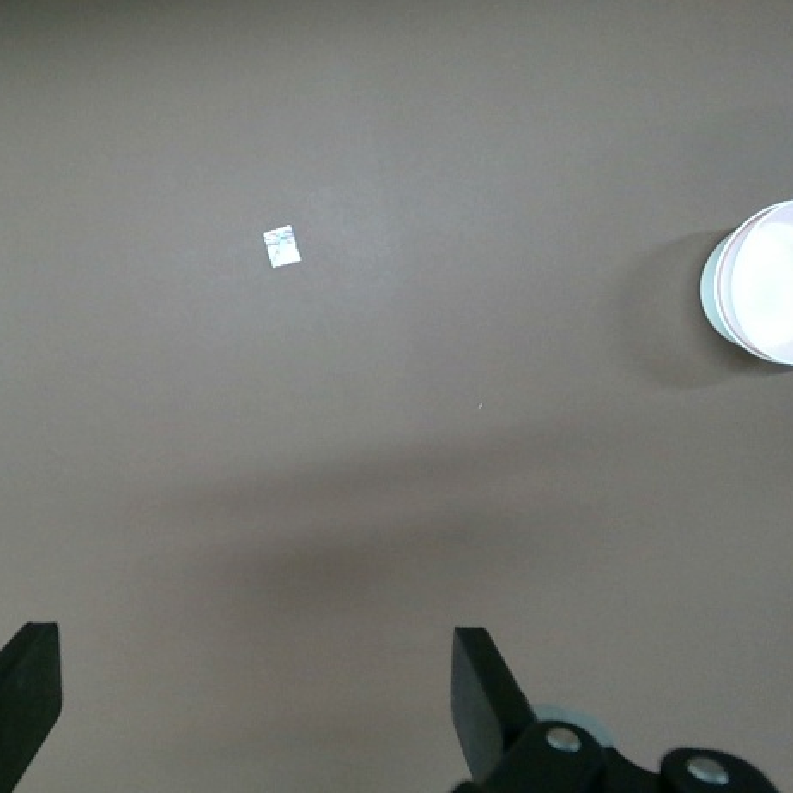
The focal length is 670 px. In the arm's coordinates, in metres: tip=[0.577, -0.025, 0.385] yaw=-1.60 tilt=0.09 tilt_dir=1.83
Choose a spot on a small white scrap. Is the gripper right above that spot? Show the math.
Small white scrap: pixel (282, 244)
Where the gripper would land: (329, 408)
Error right in the image ≈ -0.036 m
Error up in the image ≈ 0.136 m
Image right, in the arm's axes = (cos(yaw), sin(yaw)) = (cos(-1.60), sin(-1.60)) = (-0.029, -1.000)
Image up, in the arm's axes = (-sin(yaw), cos(yaw)) = (1.000, -0.029)
Move = error right · image right + error up · image up = -0.036 · (-0.029, -1.000) + 0.136 · (1.000, -0.029) = (0.137, 0.032) m
Target = tip + move = (0.577, -0.025) + (0.137, 0.032) = (0.714, 0.007) m
Length of the move = √(0.137² + 0.032²) = 0.141 m
Lined up (within 0.02 m)? 0.141 ≥ 0.02, so no
